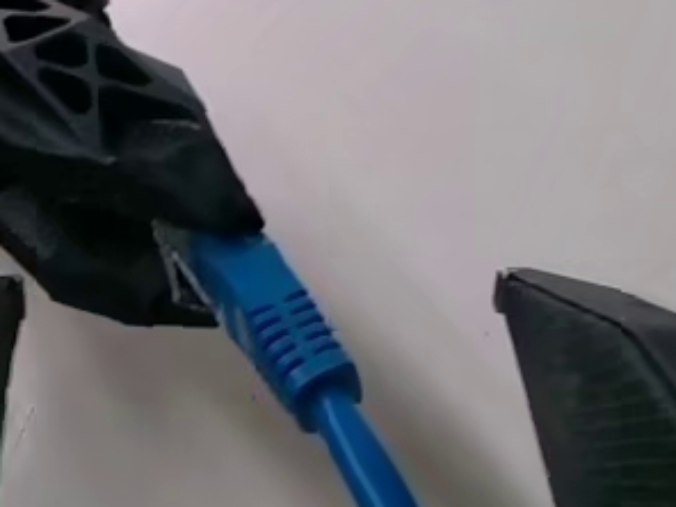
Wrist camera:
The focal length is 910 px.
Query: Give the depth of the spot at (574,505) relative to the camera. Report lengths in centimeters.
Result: 9.2
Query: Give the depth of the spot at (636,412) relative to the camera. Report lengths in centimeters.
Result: 7.9
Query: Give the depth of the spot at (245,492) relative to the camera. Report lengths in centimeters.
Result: 20.5
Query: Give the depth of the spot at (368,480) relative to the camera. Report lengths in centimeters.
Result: 9.9
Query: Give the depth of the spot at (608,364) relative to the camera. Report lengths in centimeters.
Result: 8.4
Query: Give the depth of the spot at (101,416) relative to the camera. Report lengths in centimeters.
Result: 22.9
